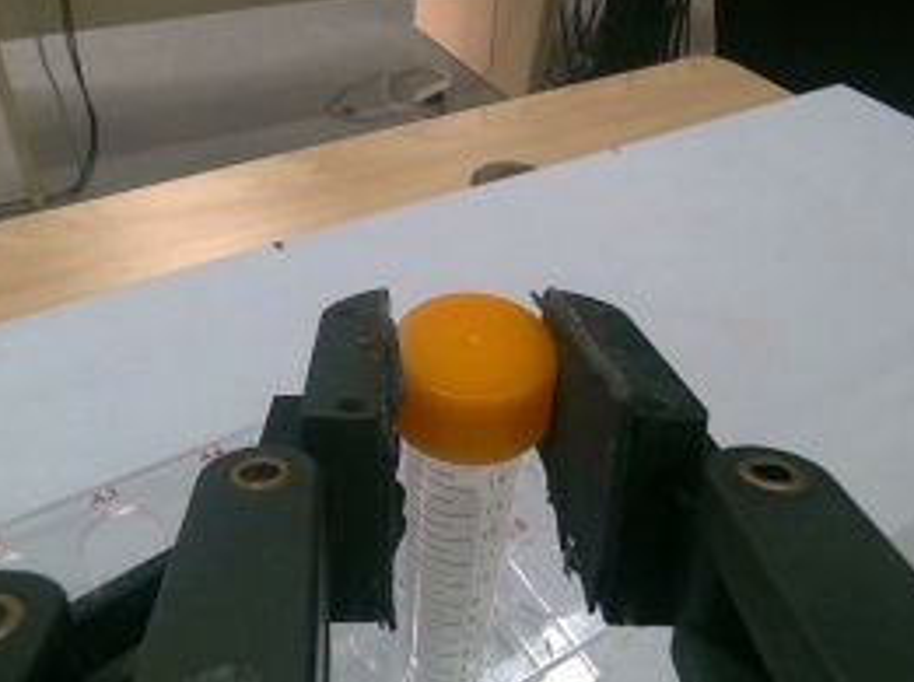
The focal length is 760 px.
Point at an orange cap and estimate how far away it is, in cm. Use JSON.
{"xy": [478, 379], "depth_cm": 8.9}
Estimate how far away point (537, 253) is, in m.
0.34
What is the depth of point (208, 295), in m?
0.31
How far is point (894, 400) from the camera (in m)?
0.29
